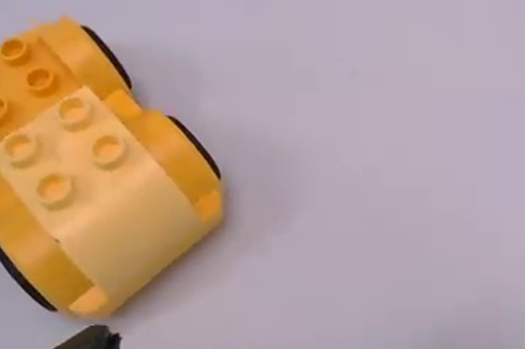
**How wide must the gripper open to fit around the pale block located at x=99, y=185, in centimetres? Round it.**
3 cm

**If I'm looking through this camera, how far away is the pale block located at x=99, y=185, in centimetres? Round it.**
15 cm

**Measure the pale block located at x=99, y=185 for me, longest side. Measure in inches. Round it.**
2 in

